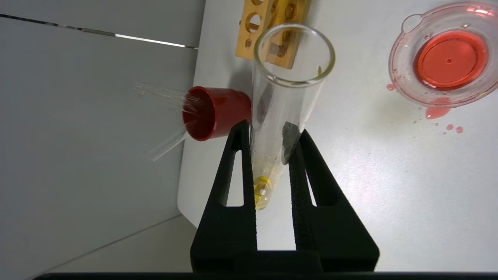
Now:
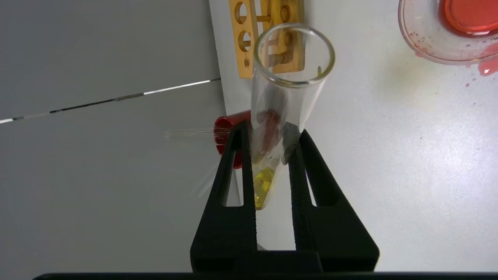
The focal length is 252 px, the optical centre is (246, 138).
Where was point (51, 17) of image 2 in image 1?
out of view
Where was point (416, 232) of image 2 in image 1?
hidden
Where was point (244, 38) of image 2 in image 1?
[252, 19]
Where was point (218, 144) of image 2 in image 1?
[185, 111]
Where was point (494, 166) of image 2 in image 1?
[412, 186]
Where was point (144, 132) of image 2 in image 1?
[103, 77]
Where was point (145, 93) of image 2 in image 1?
[117, 35]
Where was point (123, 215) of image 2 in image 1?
[53, 160]
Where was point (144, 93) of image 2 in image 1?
[115, 34]
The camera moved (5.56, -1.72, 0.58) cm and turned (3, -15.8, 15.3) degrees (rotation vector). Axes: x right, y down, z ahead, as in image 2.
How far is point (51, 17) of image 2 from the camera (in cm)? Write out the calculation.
Match in image 1: out of view, so can't triangulate
Depth: about 34.1 cm
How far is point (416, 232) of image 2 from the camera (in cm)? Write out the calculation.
Match in image 1: hidden, so can't triangulate
Depth: about 28.1 cm
